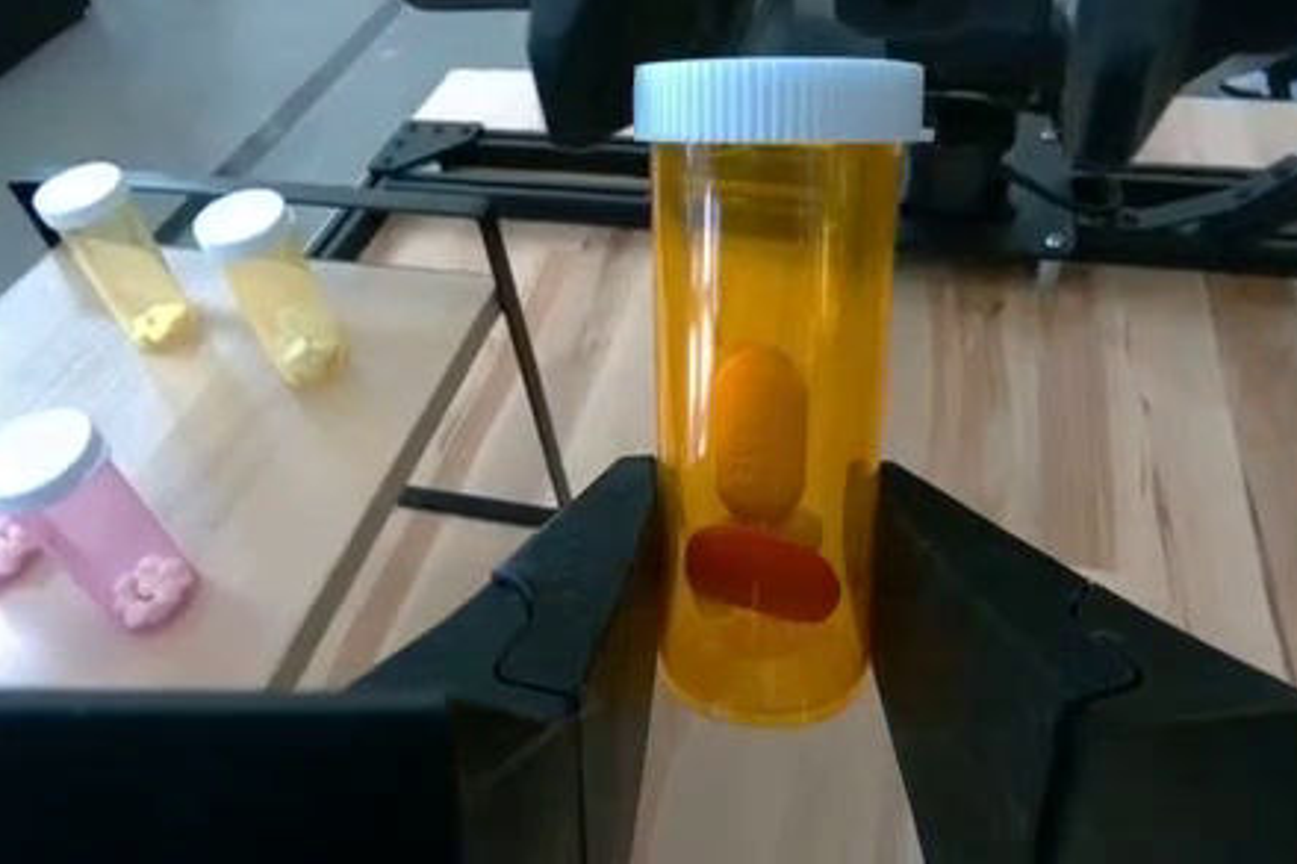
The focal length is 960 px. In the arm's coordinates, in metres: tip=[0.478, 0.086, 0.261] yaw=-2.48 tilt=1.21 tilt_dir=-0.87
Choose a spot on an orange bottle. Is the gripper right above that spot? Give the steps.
Orange bottle: pixel (767, 393)
Where the gripper would land: (776, 507)
Gap right in the image ≈ 0.000 m
Gap up in the image ≈ -0.005 m, after correcting for the viewing angle (in raw pixels, the point is above the landing spot)
Image right, in the arm's axes = (cos(yaw), sin(yaw)) = (cos(-2.48), sin(-2.48)) = (-0.789, -0.614)
Image up, in the arm's axes = (-sin(yaw), cos(yaw)) = (0.614, -0.789)
Move = gap right × image right + gap up × image up = 0.000 × (-0.789, -0.614) + (-0.005) × (0.614, -0.789) = (-0.003, 0.004) m
Target = tip + move = (0.478, 0.086) + (-0.003, 0.004) = (0.475, 0.090) m
Distance to move = √((-0.003)² + 0.004²) = 0.005 m
Lined up (within 0.02 m)? 0.005 < 0.02, so yes
